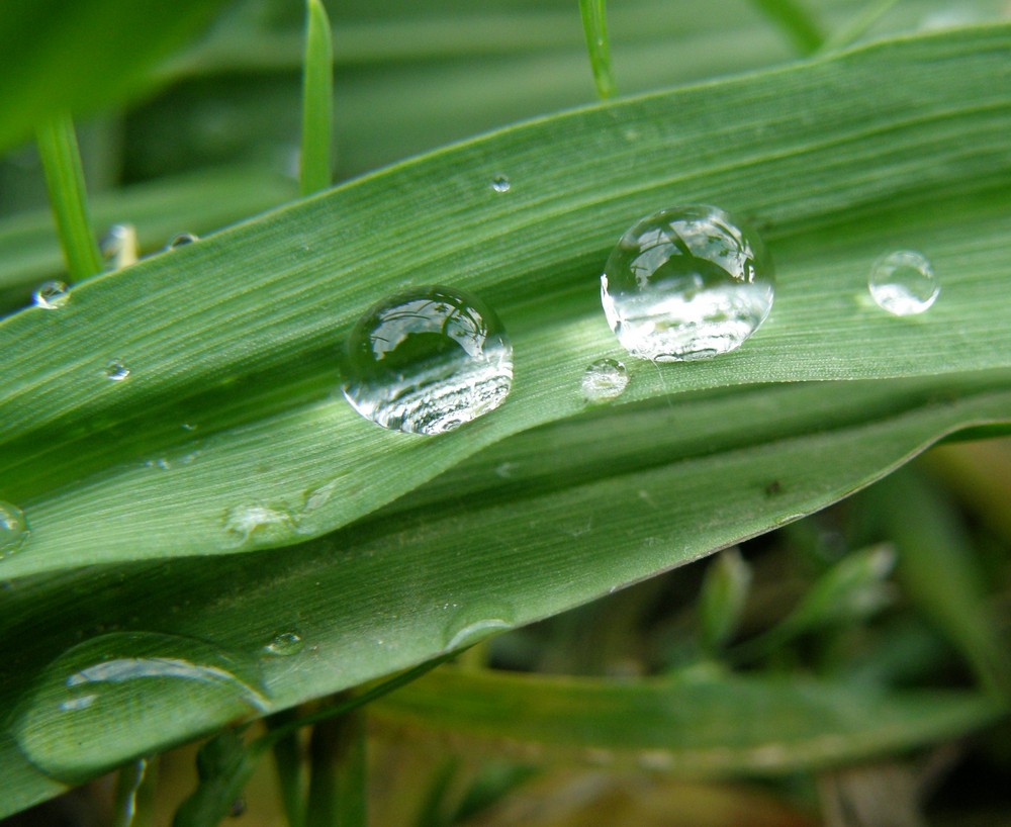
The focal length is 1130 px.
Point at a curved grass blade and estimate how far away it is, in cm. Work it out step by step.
Location: (680, 720)
Opposite edges: (372, 710), (994, 720)
Size in the image = sqrt((994 - 372)^2 + (720 - 710)^2) = 622 px
Actual size ≈ 2.1 cm
Distance = focal length * actual size / size in the image = 1130 * 2.1 / 622 = 3.8 cm
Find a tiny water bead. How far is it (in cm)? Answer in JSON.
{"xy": [130, 701], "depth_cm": 2.7}
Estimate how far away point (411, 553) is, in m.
0.029
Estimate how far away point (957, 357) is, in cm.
2.9
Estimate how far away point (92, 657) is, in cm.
2.8
